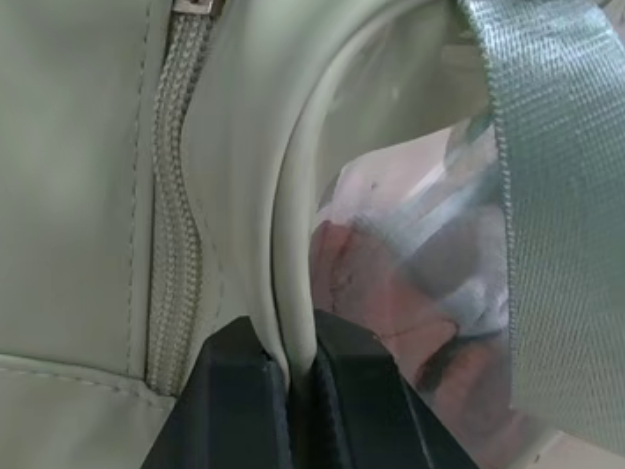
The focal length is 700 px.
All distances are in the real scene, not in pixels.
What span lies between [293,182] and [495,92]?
2.9 centimetres

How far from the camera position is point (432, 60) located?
97mm

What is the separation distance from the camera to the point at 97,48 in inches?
4.34

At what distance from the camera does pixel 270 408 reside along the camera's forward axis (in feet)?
0.224

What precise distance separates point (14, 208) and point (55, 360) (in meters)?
0.030

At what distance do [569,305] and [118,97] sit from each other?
0.243 feet

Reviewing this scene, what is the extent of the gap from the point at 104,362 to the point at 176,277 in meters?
0.025

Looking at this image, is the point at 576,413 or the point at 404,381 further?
the point at 576,413

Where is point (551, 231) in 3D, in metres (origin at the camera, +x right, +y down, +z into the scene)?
(0.031, 0.000, 0.097)

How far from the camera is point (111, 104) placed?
4.37 inches

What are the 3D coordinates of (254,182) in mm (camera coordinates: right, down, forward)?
(-7, -6, 81)

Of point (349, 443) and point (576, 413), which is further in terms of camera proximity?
point (576, 413)

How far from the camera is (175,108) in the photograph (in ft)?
0.340

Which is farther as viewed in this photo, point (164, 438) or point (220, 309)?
point (220, 309)

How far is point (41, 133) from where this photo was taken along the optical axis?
0.116 meters

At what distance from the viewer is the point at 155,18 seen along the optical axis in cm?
10.5

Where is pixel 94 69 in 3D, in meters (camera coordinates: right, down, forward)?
(-0.035, -0.027, 0.111)

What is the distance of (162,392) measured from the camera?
0.388ft

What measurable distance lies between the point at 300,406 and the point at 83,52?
0.068m

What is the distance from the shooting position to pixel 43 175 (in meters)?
0.117
